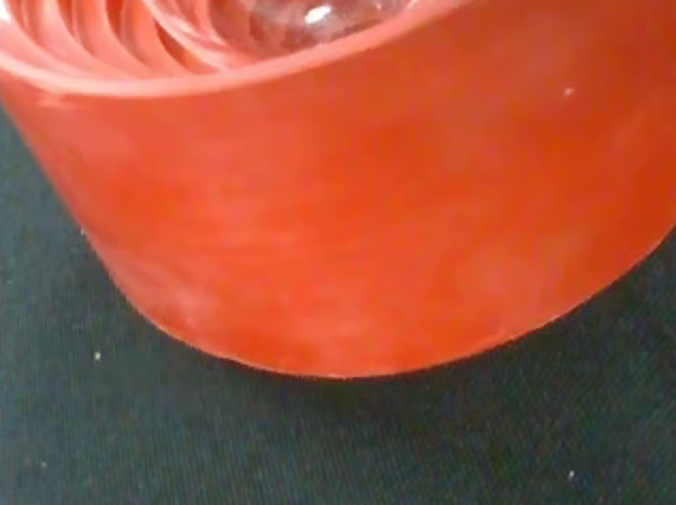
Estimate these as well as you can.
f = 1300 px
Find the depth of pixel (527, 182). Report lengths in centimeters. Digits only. 14.7
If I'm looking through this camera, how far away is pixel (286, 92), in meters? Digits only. 0.130
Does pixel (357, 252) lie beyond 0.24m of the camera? Nope.
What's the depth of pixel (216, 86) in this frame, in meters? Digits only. 0.131
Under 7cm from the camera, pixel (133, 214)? Nope.
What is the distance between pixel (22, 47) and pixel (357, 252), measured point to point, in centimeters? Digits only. 4.9
